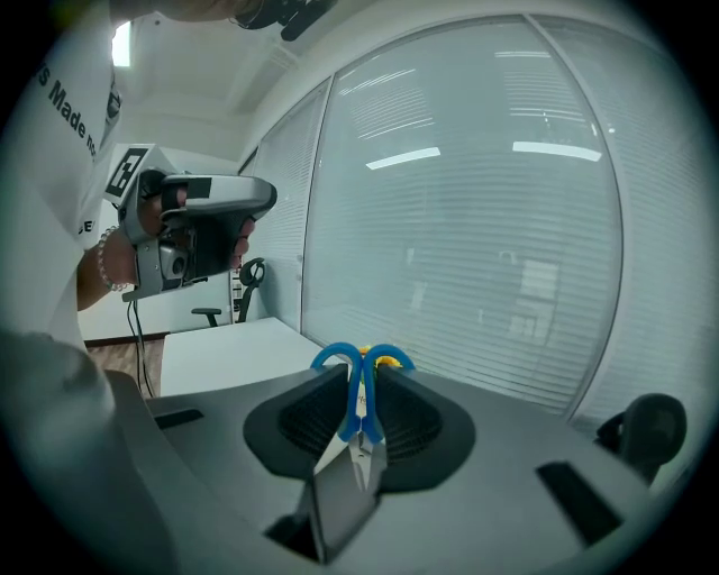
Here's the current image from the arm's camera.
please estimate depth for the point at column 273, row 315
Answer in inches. 40.0in
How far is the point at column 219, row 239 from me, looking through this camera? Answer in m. 0.130m
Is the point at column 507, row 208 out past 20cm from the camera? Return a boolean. true
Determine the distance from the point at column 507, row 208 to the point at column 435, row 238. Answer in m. 0.199m
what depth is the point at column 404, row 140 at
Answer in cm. 45.3cm
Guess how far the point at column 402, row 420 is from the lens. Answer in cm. 7.4cm
